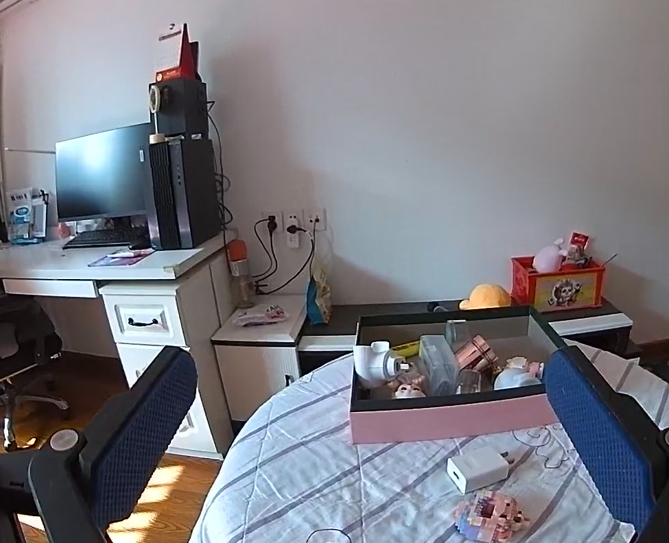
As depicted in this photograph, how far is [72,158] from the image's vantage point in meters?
1.51

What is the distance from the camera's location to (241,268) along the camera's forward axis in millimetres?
1578

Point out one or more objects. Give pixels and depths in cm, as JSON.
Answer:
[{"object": "white camera-shaped toy", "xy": [374, 363], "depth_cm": 48.3}, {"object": "copper-coloured cup", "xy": [477, 352], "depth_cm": 50.9}, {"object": "pink brick toy", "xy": [490, 515], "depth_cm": 29.9}, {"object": "white desk", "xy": [103, 275], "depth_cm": 120.3}, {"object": "white charger", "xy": [478, 467], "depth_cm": 35.9}, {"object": "pink box", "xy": [449, 421], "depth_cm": 43.0}]

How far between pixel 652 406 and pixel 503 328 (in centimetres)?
28.1

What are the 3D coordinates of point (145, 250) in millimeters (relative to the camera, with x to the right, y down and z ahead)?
(-672, -61, 1394)

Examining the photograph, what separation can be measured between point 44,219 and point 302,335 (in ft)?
4.74

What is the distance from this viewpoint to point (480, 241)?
5.155 ft

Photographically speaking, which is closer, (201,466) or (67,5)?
(201,466)

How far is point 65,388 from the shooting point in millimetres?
1783

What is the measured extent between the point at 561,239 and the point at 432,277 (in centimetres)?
52.4

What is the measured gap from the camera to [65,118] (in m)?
1.64

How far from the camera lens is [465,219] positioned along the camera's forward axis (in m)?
1.56

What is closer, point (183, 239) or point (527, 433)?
point (527, 433)

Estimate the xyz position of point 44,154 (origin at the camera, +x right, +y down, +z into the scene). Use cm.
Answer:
(-148.5, -54.0, 171.8)

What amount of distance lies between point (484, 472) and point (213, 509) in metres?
0.26

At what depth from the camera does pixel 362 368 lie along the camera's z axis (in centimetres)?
48.7

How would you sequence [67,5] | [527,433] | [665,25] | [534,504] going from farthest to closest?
1. [67,5]
2. [665,25]
3. [527,433]
4. [534,504]

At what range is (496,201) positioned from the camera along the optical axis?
1.52m
